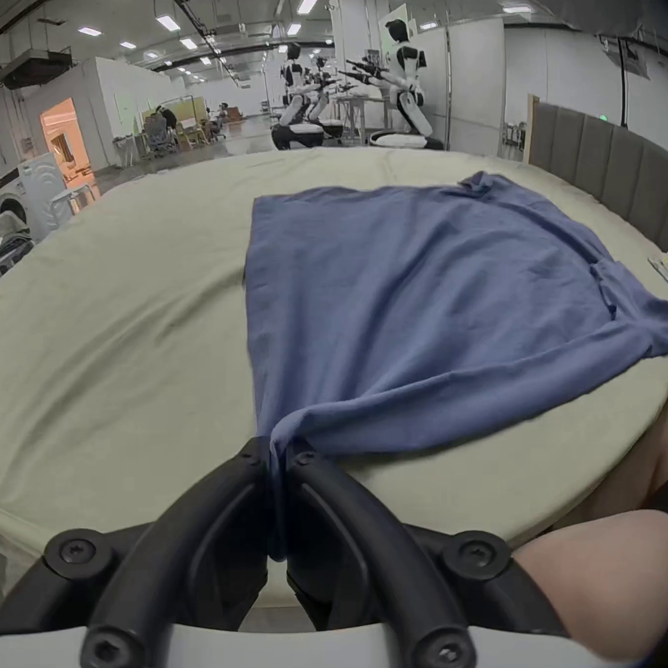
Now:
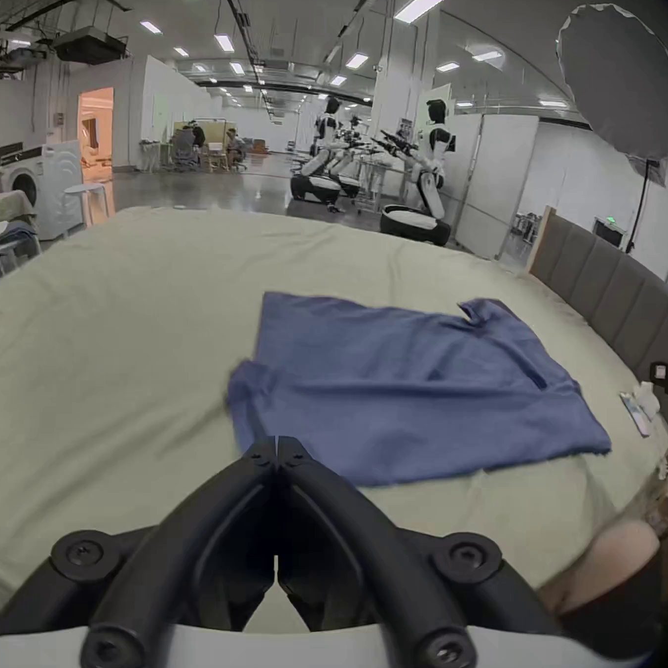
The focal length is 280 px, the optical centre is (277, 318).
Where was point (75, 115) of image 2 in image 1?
[42, 136]
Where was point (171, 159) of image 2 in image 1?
[149, 148]
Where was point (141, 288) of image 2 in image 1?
[133, 229]
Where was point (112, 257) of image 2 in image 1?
[103, 220]
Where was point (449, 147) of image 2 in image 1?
[420, 63]
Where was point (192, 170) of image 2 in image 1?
[172, 152]
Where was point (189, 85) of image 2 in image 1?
[146, 73]
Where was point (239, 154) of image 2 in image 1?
[214, 125]
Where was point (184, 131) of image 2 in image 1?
[153, 118]
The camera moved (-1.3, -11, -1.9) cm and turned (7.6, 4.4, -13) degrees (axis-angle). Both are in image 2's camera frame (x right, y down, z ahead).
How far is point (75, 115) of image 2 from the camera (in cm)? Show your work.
Match in image 1: (42, 136)
Lens distortion: too large to triangulate
Depth by eye ≈ 467.8 cm
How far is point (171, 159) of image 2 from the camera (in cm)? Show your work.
Match in image 1: (149, 148)
Lens distortion: too large to triangulate
Depth by eye ≈ 590.2 cm
